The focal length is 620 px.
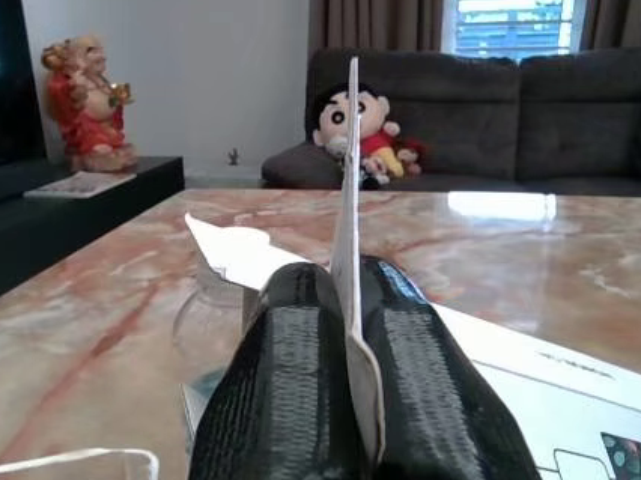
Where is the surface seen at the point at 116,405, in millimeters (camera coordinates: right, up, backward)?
(-128, -104, -377)

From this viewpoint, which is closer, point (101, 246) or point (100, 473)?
point (100, 473)

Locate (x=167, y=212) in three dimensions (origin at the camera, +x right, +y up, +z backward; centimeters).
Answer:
(-21.9, 3.8, -87.0)

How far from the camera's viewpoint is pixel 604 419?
0.487 feet

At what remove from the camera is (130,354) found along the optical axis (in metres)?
0.444

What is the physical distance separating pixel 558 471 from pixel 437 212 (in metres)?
0.730

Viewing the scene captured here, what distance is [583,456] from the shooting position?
13.4 cm

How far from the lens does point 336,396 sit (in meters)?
0.064

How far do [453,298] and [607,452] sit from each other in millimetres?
409

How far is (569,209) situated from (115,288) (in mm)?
597

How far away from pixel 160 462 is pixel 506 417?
290 millimetres

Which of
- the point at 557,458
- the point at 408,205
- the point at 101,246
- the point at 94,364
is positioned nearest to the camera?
the point at 557,458

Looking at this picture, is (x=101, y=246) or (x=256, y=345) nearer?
(x=256, y=345)

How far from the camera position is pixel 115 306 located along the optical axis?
0.536 meters

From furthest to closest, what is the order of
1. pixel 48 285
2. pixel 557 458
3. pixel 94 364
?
pixel 48 285, pixel 94 364, pixel 557 458

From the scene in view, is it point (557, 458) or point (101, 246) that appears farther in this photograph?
point (101, 246)

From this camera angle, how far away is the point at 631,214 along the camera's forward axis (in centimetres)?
81.4

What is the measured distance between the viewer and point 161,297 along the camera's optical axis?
559mm

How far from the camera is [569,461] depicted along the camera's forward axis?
0.132 metres

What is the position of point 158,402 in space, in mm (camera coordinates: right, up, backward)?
(-102, -102, -381)

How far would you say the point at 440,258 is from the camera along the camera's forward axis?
656 mm

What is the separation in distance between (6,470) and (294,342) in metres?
0.316
